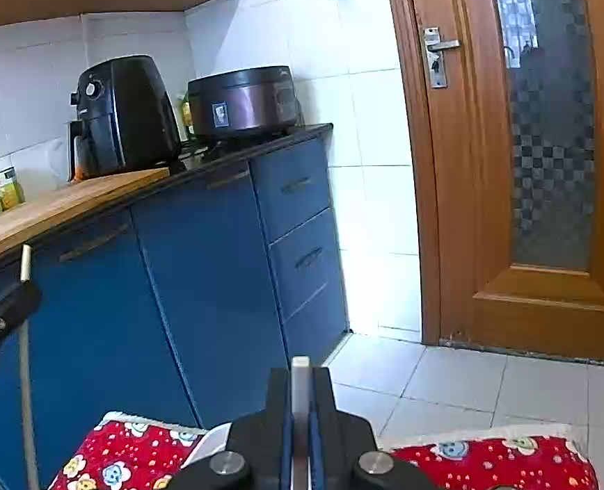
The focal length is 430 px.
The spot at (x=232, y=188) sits 1004 millimetres from the camera.
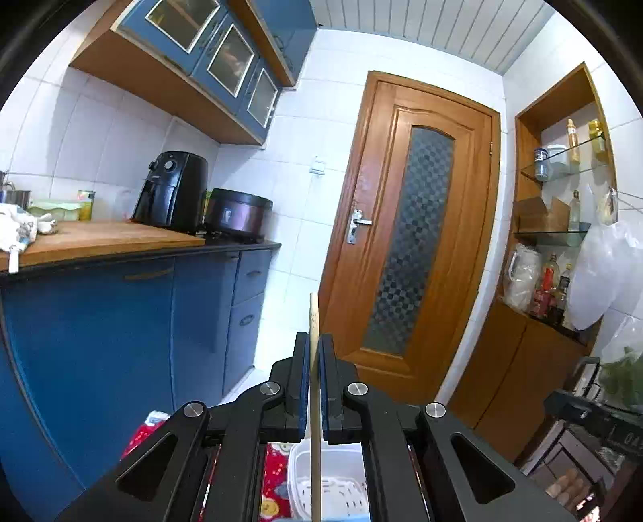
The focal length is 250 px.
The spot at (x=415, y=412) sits 71 millimetres from the camera.
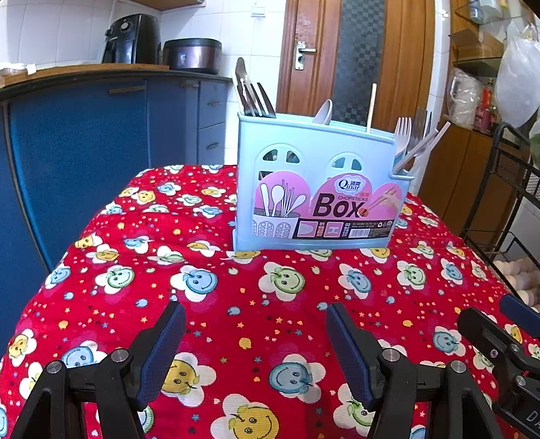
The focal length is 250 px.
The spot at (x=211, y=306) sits 183 millimetres from the camera.
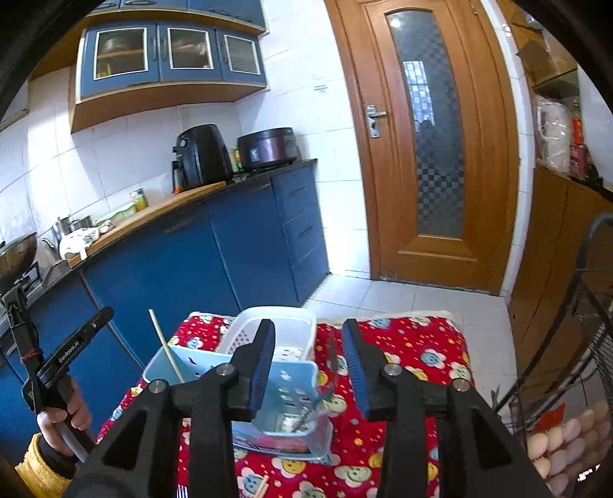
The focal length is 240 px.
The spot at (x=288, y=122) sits 1227 millimetres from the camera.
